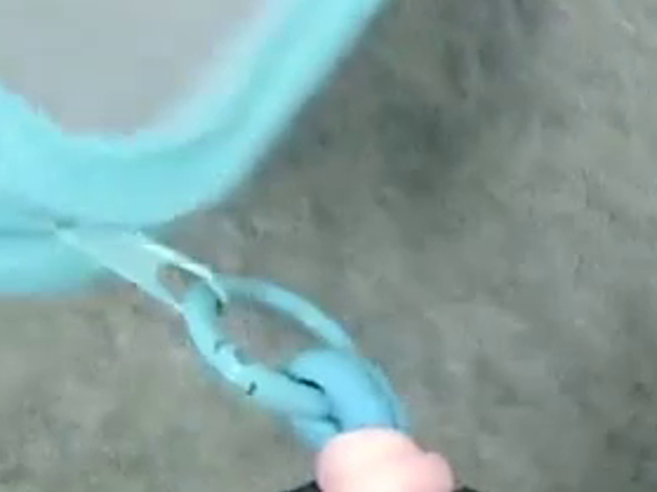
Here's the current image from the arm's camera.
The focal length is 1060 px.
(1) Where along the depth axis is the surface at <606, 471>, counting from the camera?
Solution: That's 0.24 m.
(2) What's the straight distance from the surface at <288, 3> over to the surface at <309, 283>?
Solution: They're about 0.06 m apart.
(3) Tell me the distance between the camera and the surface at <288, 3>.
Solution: Maybe 0.24 m.
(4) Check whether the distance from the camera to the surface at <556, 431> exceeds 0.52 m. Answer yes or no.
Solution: No
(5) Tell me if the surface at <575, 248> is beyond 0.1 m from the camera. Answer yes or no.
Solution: Yes
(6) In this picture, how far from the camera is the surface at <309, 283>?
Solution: About 0.24 m.
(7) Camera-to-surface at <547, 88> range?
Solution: I'd say 0.25 m.
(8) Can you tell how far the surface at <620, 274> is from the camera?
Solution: It's 0.24 m away.
